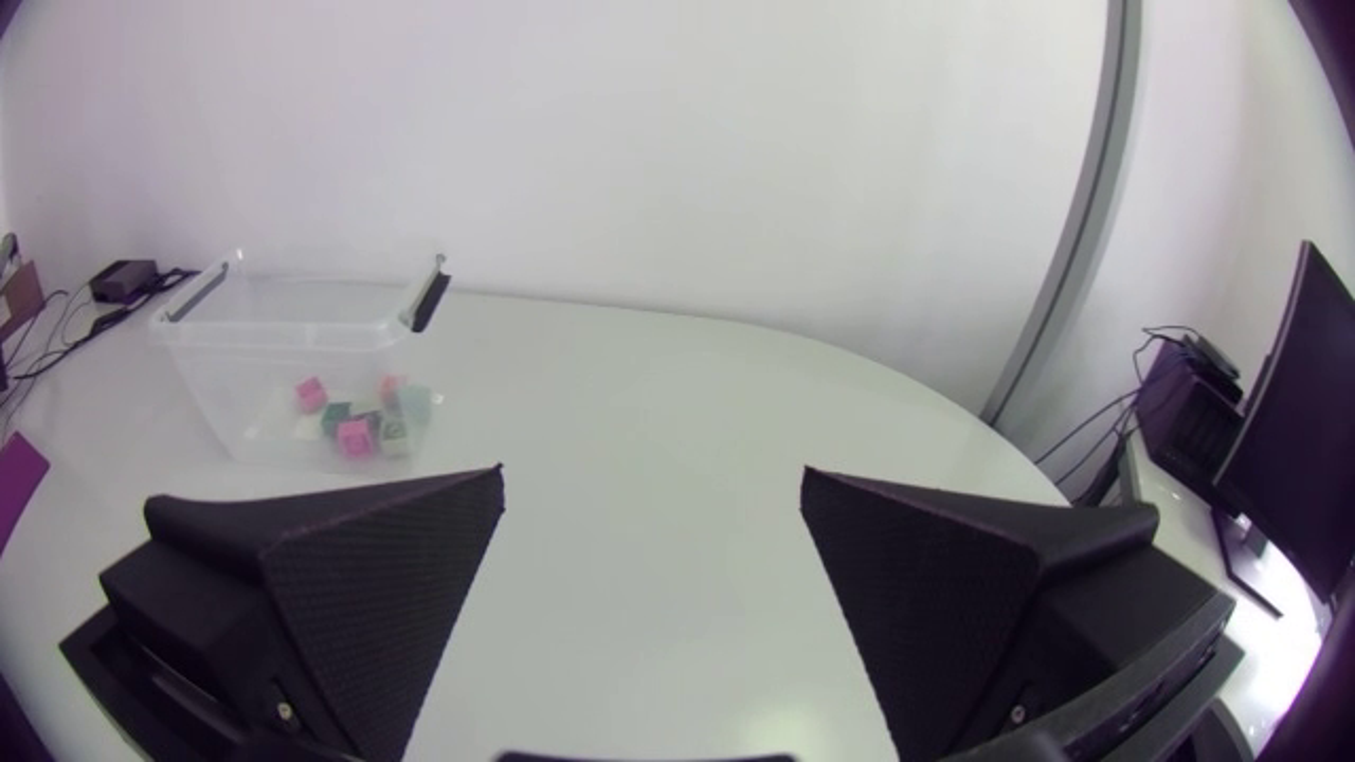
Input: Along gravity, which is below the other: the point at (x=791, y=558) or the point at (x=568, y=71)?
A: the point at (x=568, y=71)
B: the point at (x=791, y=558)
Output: B
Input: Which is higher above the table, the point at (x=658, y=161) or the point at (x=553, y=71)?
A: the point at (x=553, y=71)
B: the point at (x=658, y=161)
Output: A
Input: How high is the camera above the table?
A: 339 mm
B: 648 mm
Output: A
